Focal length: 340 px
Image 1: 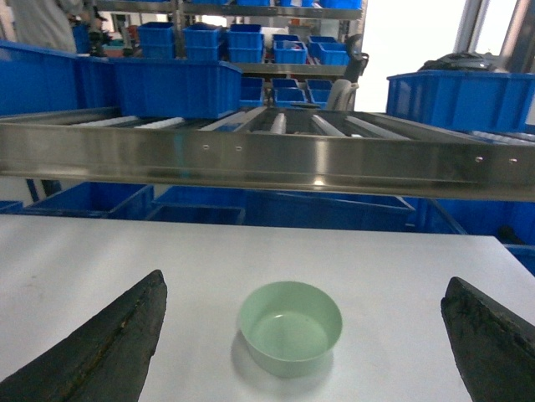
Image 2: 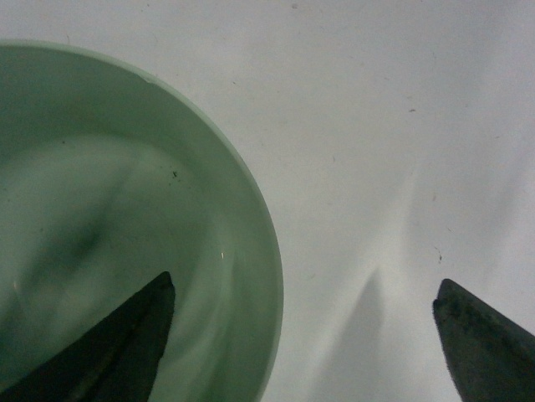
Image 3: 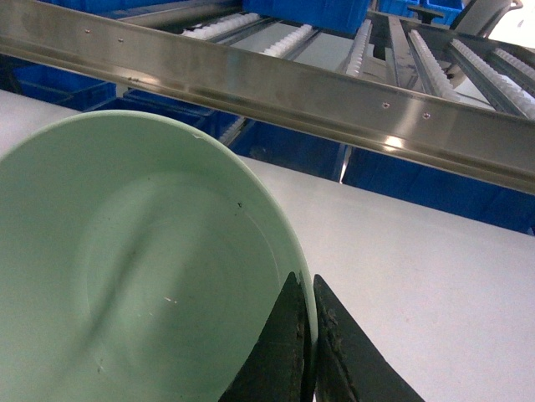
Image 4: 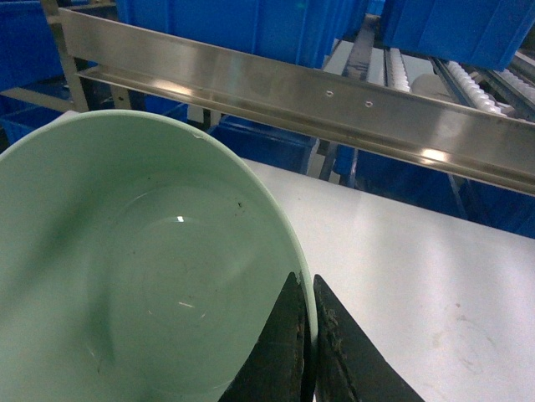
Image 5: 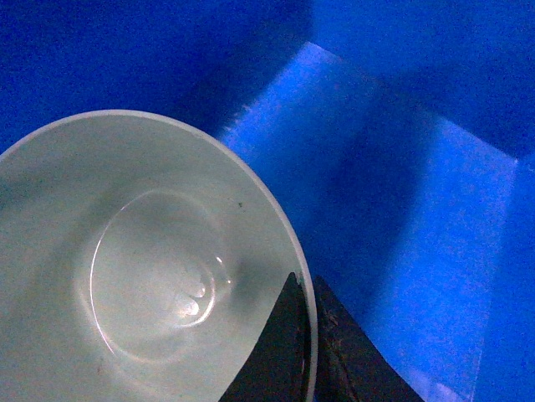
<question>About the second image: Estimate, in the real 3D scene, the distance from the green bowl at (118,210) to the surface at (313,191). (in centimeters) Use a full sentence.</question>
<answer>The actual distance between the green bowl at (118,210) and the surface at (313,191) is close to 7.1 centimetres.</answer>
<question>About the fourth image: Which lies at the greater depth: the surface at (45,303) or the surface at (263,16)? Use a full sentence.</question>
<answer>Between the surface at (45,303) and the surface at (263,16), the object deeper in the scene is the surface at (263,16).</answer>
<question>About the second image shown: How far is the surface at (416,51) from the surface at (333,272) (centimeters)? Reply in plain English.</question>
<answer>Straight-line distance, the surface at (416,51) to the surface at (333,272): 9.4 centimetres.</answer>
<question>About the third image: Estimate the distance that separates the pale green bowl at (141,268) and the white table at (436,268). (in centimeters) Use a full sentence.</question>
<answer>A straight line from the pale green bowl at (141,268) to the white table at (436,268) would be 45.6 centimetres long.</answer>
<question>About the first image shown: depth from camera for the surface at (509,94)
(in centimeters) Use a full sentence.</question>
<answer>From the lens, the surface at (509,94) is about 95.8 centimetres away.</answer>
